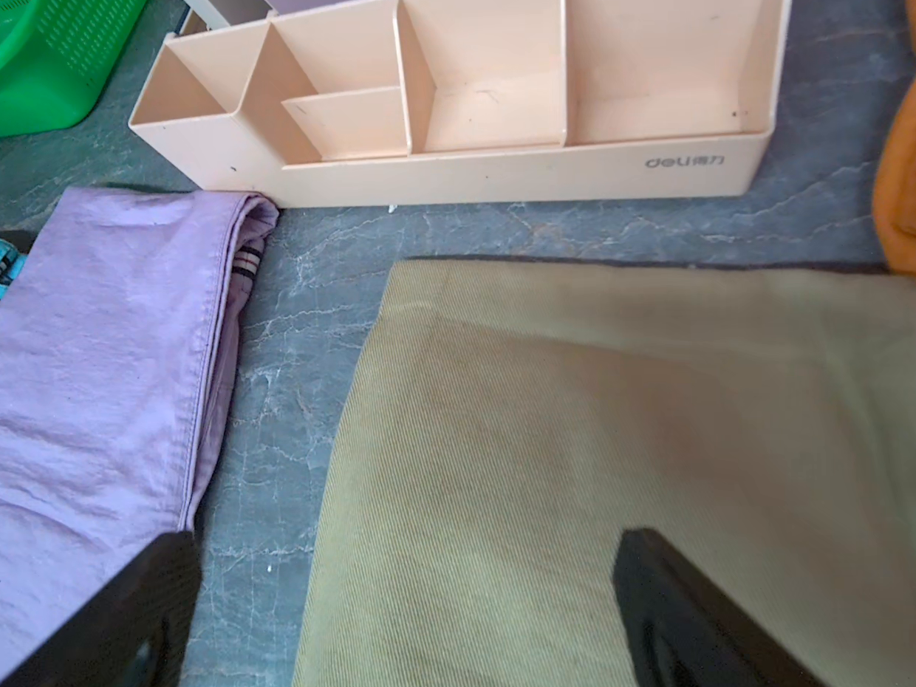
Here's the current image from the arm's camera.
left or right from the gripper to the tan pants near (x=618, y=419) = right
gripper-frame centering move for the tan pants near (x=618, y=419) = right 0.092 metres; down 0.055 metres
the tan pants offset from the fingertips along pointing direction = 0.104 metres
